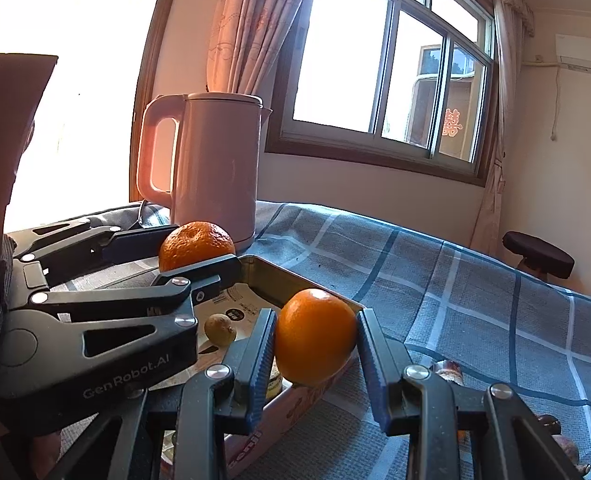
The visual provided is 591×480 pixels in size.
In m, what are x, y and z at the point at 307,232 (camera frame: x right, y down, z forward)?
(0.020, -0.013, 0.456)

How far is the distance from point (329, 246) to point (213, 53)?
89.4 centimetres

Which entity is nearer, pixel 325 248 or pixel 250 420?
pixel 250 420

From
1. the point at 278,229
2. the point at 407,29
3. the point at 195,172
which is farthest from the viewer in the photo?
the point at 407,29

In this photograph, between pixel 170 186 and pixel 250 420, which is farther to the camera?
pixel 170 186

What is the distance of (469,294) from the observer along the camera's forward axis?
325 millimetres

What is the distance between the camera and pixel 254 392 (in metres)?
0.07

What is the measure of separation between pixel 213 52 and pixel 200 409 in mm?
1119

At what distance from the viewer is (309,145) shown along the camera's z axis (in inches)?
47.88

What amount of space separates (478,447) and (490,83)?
254.0 centimetres

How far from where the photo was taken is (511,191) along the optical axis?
1936mm

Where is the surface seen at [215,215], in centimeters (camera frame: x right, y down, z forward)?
(-11.4, -3.4, 39.8)

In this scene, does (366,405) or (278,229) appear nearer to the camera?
(366,405)

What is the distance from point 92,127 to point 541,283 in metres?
1.35

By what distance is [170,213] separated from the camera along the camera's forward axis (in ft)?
1.36

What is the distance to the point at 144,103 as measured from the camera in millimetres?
874

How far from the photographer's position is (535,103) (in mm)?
1586

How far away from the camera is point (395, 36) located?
1223 millimetres

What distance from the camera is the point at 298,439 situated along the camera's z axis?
0.16 metres

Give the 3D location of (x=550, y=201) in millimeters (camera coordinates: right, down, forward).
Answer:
(2040, -318, 1618)

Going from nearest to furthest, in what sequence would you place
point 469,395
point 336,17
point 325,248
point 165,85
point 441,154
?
point 469,395, point 325,248, point 165,85, point 336,17, point 441,154

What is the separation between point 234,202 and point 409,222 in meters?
1.51

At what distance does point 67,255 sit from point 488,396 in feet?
0.60
